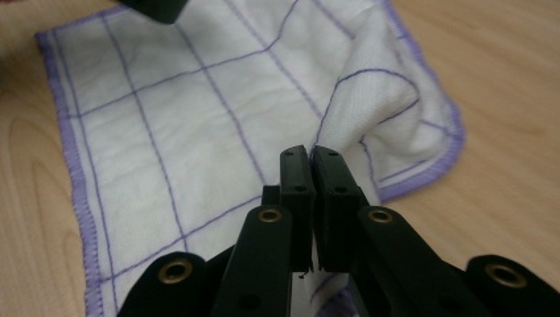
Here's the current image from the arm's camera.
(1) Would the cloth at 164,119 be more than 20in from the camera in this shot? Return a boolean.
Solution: False
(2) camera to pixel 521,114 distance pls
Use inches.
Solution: Around 6.6in
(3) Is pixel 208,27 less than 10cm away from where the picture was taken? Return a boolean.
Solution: False
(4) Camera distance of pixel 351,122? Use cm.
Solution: Around 11.5cm
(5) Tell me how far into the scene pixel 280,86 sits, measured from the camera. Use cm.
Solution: Around 18.0cm
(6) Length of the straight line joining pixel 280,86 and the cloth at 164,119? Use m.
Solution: Around 0.073m
